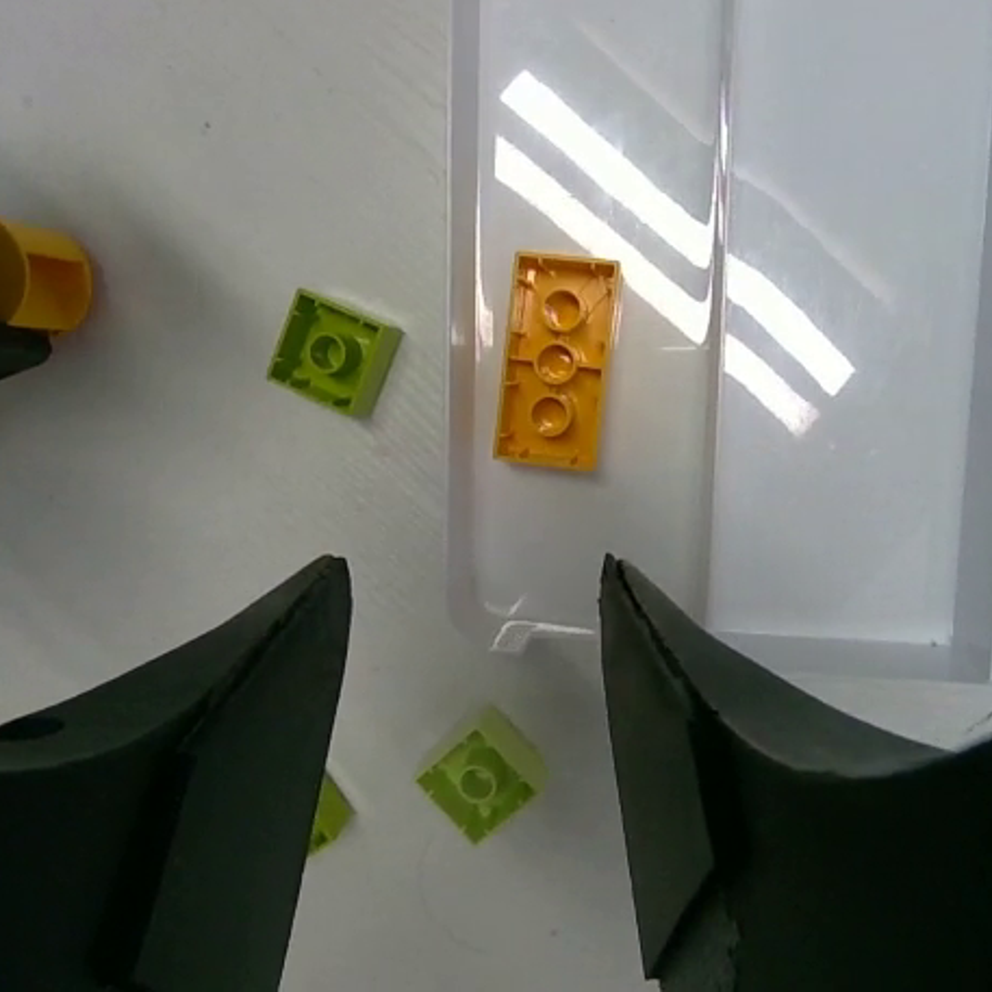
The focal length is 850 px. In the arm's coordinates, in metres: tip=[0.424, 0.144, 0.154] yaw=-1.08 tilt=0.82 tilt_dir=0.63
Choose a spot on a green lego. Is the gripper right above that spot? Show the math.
Green lego: at (333, 352)
Where the gripper would land: (554, 501)
Error right in the picture: about -0.074 m
Error up in the picture: about 0.049 m
Picture right, in the arm's axes = (cos(yaw), sin(yaw)) = (cos(-1.08), sin(-1.08)) = (0.471, -0.882)
Picture up, in the arm's axes = (-sin(yaw), cos(yaw)) = (0.882, 0.471)
Move = error right * picture right + error up * picture up = -0.074 * (0.471, -0.882) + 0.049 * (0.882, 0.471) = (0.008, 0.088) m
New position = tip + move = (0.424, 0.144) + (0.008, 0.088) = (0.432, 0.232) m
Length of the move = sqrt(0.008^2 + 0.088^2) = 0.088 m
Lined up (within 0.02 m)? 0.088 >= 0.02, so no
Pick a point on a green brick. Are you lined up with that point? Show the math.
Green brick: at (339, 806)
Where the gripper would land: (554, 501)
Error right in the picture: about -0.078 m
Error up in the picture: about -0.115 m
Picture right, in the arm's axes = (cos(yaw), sin(yaw)) = (cos(-1.08), sin(-1.08)) = (0.471, -0.882)
Picture up, in the arm's axes = (-sin(yaw), cos(yaw)) = (0.882, 0.471)
Move = error right * picture right + error up * picture up = -0.078 * (0.471, -0.882) + (-0.115) * (0.882, 0.471) = (-0.138, 0.015) m
New position = tip + move = (0.424, 0.144) + (-0.138, 0.015) = (0.286, 0.159) m
Length of the move = sqrt((-0.138)^2 + 0.015^2) = 0.139 m
Lined up (within 0.02 m)? 0.139 >= 0.02, so no
